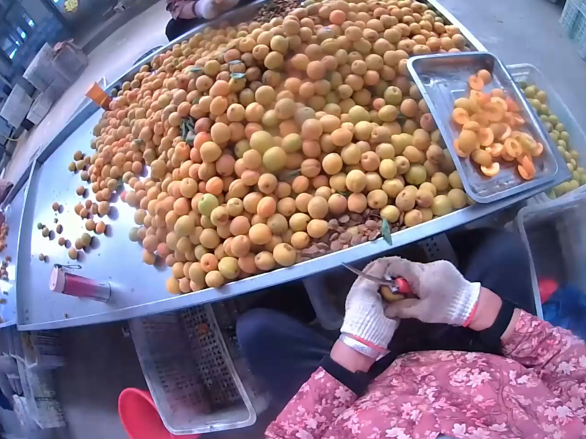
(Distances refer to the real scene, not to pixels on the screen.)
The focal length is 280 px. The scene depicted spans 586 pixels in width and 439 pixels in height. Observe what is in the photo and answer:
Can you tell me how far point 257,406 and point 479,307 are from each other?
2.128ft

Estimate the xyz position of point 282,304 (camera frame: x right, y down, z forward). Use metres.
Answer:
(-0.027, 0.194, 0.613)

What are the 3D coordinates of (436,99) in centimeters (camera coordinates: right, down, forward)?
(29.2, -25.3, 48.4)

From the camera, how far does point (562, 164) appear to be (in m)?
0.379

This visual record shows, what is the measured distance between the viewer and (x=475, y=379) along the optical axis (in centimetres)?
21.2

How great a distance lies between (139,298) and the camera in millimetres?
630

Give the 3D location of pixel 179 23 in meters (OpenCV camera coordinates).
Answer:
(-0.563, -0.866, 0.953)

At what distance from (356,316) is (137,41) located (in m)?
3.195

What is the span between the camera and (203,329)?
98.9cm

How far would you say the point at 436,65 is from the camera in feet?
1.626

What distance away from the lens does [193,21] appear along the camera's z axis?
92.7cm

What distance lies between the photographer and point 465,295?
0.295m

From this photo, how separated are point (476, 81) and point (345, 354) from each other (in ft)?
2.017

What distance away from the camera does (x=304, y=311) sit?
0.621 m

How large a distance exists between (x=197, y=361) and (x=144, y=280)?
0.488m

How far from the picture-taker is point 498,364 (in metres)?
0.218

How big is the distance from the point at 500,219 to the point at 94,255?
55.52 inches
